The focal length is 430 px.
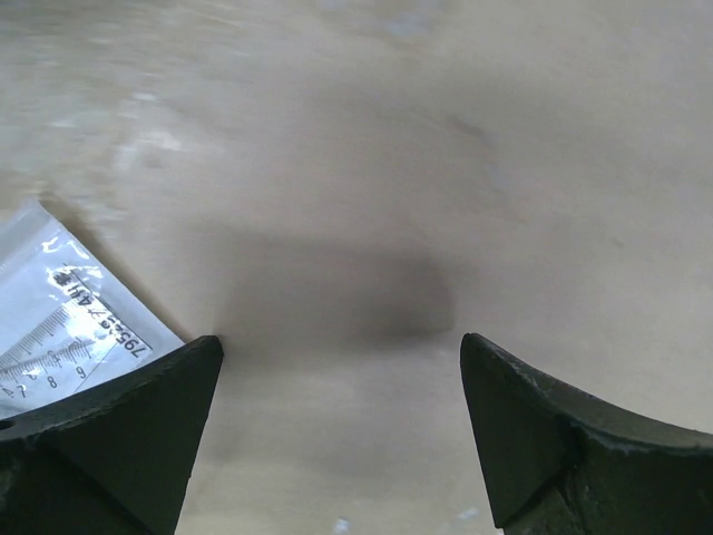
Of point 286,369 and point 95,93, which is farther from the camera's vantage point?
point 286,369

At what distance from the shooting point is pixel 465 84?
0.138 metres

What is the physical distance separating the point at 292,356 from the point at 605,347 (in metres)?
0.122

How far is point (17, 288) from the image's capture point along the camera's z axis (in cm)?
13.9

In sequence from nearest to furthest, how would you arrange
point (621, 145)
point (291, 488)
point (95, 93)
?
point (95, 93), point (621, 145), point (291, 488)

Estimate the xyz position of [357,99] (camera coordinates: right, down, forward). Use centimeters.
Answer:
(-0.2, -5.4, 13.6)

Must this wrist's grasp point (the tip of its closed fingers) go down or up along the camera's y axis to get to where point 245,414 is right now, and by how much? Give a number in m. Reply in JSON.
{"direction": "down", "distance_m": 0.028}

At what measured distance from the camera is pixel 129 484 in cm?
8.9

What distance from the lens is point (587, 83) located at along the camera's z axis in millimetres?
142

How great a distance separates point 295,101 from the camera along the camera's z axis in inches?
5.27

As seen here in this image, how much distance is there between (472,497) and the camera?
0.182 meters

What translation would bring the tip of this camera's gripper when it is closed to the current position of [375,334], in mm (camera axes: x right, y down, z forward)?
(13, -2, 9)

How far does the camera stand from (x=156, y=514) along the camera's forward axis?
0.331ft

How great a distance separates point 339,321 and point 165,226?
6.6 cm

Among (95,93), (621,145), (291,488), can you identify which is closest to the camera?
(95,93)

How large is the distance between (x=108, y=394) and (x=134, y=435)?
10 mm

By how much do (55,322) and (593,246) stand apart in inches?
7.47

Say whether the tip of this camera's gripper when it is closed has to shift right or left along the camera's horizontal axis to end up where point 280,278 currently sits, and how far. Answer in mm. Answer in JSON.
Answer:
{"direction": "left", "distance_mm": 20}

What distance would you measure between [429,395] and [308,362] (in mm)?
49

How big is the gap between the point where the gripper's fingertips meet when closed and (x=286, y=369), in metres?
0.024

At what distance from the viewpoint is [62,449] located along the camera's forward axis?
0.069 meters

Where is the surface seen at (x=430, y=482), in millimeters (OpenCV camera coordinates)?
(28, 87, 177)

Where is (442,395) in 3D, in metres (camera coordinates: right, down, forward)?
(0.031, 0.048, 0.167)

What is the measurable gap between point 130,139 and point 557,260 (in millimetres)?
149

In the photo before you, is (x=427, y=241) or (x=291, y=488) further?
(x=291, y=488)

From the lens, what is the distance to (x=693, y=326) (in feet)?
0.562
